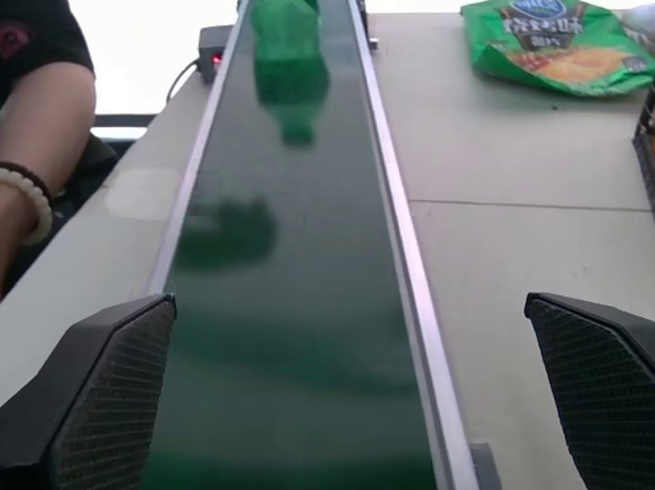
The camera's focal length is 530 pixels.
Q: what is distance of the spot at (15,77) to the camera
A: 520 mm
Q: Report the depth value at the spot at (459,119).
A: 409 mm
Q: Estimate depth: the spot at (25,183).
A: 416 mm
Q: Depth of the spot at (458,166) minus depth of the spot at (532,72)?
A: -90 mm
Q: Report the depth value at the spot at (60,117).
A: 507 mm
